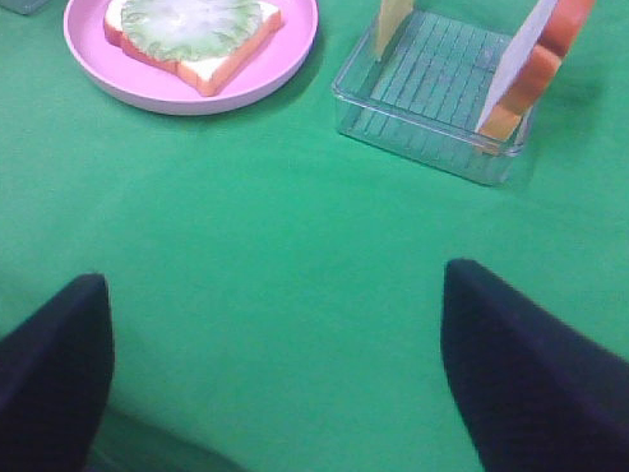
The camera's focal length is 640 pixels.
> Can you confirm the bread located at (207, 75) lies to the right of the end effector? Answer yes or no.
No
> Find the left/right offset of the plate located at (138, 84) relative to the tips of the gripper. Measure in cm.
9.4 cm to the left
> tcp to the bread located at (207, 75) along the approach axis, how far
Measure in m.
0.369 m
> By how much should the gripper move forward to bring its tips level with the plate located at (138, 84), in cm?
38.3 cm
